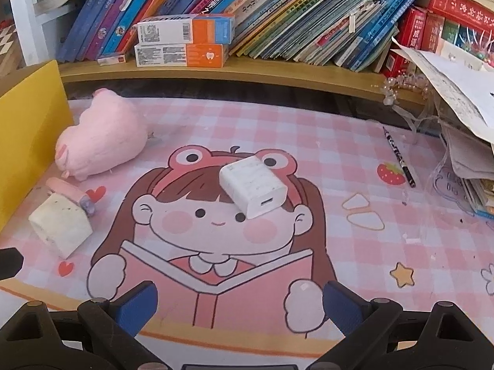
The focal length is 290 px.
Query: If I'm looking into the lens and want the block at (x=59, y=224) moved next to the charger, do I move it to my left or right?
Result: left
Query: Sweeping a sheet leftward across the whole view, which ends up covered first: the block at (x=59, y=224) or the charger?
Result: the charger
